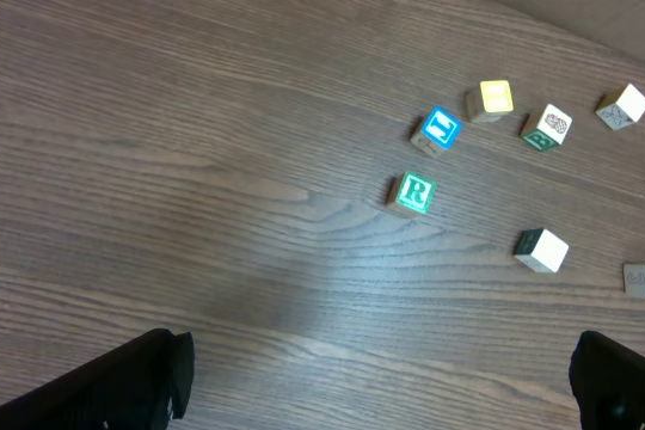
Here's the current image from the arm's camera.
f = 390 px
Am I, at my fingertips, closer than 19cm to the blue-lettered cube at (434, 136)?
No.
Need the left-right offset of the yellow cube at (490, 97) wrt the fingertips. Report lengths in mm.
Roughly 117mm to the right for the yellow cube at (490, 97).
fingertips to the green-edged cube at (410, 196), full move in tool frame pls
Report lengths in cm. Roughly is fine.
Measured from the fingertips in the gripper's frame, the green-edged cube at (410, 196) lies 4cm to the right, 6cm down and 24cm forward.
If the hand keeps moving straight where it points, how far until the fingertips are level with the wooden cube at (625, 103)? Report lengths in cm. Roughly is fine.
About 34cm.
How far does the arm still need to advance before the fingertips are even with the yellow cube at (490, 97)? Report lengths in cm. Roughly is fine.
30cm.
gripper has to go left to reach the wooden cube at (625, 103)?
No.
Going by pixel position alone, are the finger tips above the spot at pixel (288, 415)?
Yes.
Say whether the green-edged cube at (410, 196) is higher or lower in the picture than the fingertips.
The green-edged cube at (410, 196) is higher in the picture.
